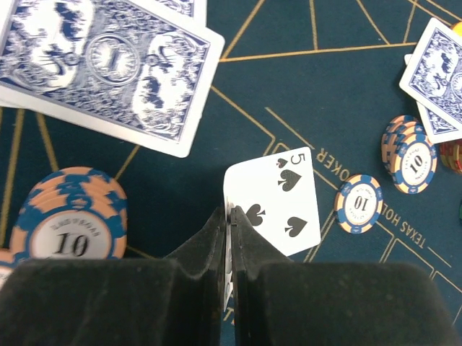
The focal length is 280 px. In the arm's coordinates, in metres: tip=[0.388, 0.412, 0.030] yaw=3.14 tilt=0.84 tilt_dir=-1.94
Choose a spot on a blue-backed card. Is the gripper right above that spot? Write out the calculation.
Blue-backed card: at (440, 131)
Going straight down, the gripper lands at: (225, 211)
Error right in the picture ≈ 0.148 m
Error up in the picture ≈ 0.045 m
Picture right, in the arm's axes = (cos(yaw), sin(yaw)) = (cos(3.14), sin(3.14)) = (-1.000, 0.002)
Picture up, in the arm's axes = (-sin(yaw), cos(yaw)) = (-0.002, -1.000)
Move = error right * picture right + error up * picture up = 0.148 * (-1.000, 0.002) + 0.045 * (-0.002, -1.000) = (-0.148, -0.045) m
Target = tip + move = (0.388, 0.412) + (-0.148, -0.045) = (0.240, 0.367) m
Length of the move = sqrt((-0.148)^2 + (-0.045)^2) = 0.155 m
Lined up (within 0.02 m)? 0.155 >= 0.02, so no
